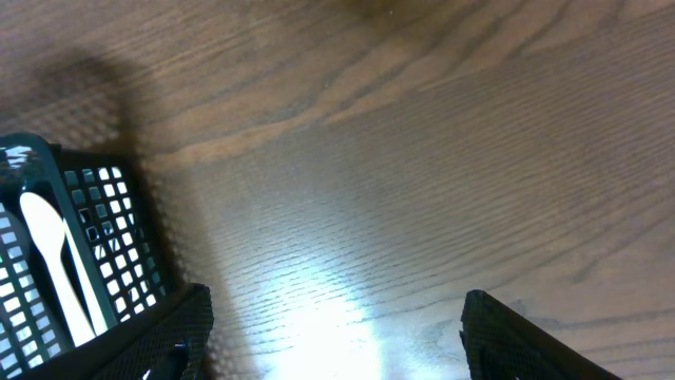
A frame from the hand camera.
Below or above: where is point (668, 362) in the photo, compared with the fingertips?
below
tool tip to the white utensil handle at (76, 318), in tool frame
216 millimeters to the left, 145 millimeters down, 139 millimeters forward
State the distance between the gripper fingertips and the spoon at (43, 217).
292 millimeters
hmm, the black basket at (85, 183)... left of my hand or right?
left
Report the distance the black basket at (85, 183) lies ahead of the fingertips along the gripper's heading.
125 millimeters
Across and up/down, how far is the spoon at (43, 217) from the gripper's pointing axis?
234 millimeters to the left, 63 millimeters down
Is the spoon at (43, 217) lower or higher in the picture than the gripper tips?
higher
